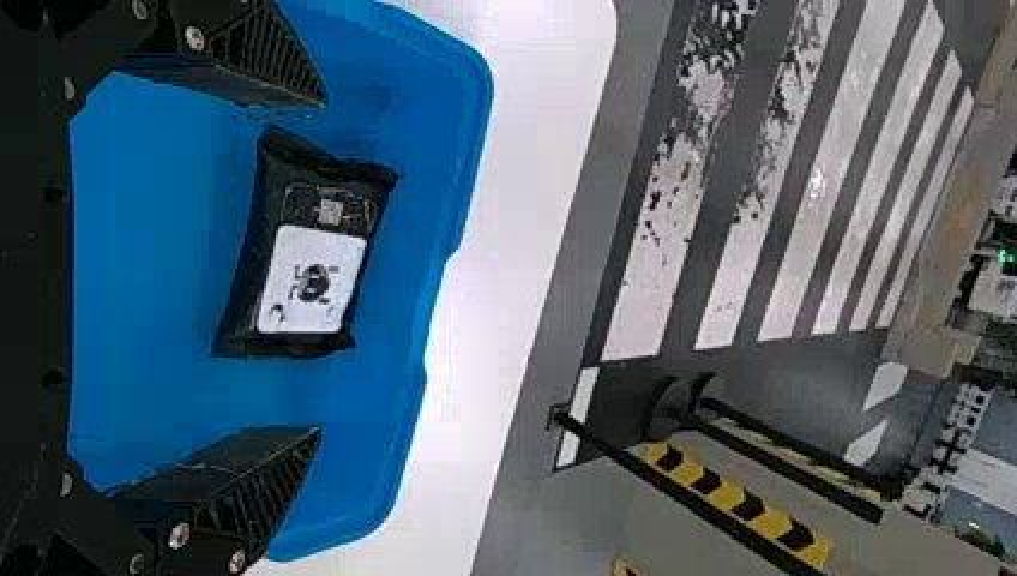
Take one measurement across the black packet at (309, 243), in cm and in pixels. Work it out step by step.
True size: about 12.8 cm
Endpoints: (285, 355), (329, 156)
Apparent size = sqrt((329 - 285)^2 + (355 - 156)^2) = 204 px
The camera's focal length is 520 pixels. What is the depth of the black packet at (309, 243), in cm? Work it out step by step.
Depth = focal length * true size / apparent size = 520 * 12.8 / 204 = 32.6 cm
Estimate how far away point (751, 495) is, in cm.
217.2
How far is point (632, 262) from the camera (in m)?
1.934
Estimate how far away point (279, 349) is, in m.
0.324
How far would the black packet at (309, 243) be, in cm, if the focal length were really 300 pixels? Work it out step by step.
Depth = focal length * true size / apparent size = 300 * 12.8 / 204 = 18.8 cm
